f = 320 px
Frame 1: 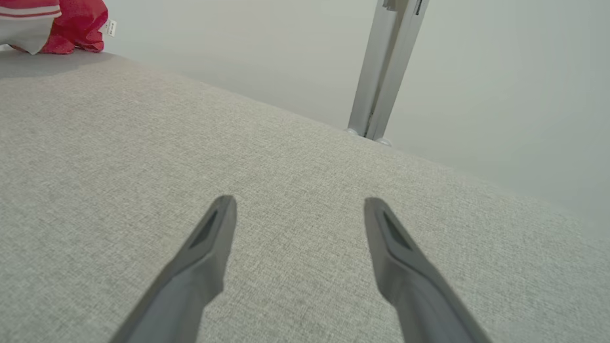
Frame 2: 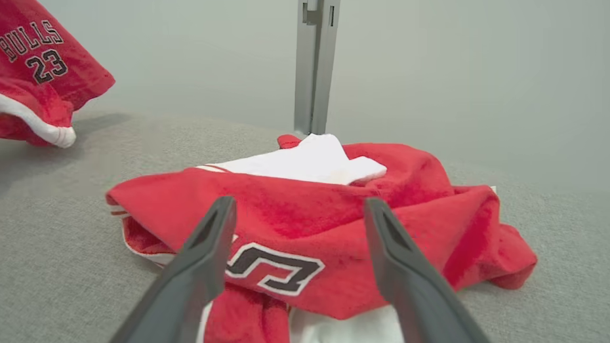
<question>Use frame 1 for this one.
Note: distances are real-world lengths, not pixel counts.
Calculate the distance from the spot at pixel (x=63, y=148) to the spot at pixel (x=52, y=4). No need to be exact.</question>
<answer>They're about 25 cm apart.</answer>
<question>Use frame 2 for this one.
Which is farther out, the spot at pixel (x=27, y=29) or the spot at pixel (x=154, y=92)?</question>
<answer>Farther: the spot at pixel (x=154, y=92)</answer>
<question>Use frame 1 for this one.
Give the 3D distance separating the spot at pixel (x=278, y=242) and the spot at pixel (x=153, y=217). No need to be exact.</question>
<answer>Looks like 8 cm.</answer>
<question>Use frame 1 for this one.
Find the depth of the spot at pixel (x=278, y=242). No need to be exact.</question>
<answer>About 20 cm from the camera.</answer>
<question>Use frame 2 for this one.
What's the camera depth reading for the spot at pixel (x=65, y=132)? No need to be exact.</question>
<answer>Somewhere near 32 cm.</answer>
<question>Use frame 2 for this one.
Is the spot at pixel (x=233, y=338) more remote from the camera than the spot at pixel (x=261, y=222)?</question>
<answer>no</answer>
